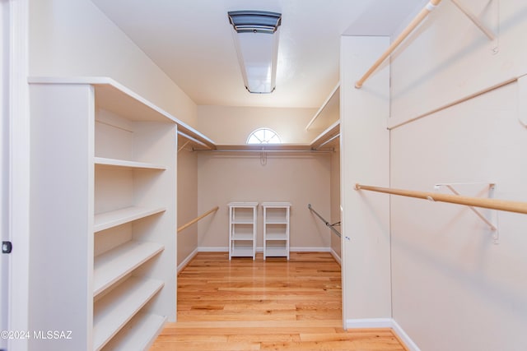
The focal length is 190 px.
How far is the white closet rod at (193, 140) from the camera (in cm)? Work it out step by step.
Edges: (177, 131), (209, 148)
Physical size ≈ 41.1 cm
Size in pixels = √((209 − 177)² + (148 − 131)²) = 36 px
Distance = focal length × physical size ÷ size in pixels = 190 × 41.1 ÷ 36 = 216.9 cm
